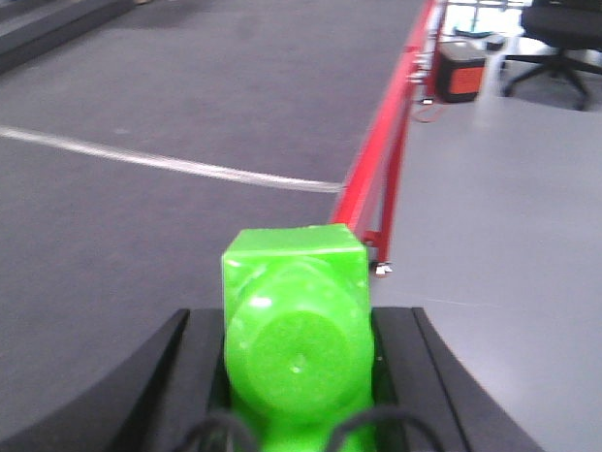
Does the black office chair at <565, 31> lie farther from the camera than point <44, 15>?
yes
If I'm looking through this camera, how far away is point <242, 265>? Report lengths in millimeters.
106 millimeters
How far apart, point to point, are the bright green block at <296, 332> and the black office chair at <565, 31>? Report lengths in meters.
2.785 meters
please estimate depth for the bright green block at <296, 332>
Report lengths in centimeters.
9.4 centimeters
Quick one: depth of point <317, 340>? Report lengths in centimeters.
9.5 centimeters
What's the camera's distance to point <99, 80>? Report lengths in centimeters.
107.9 centimeters
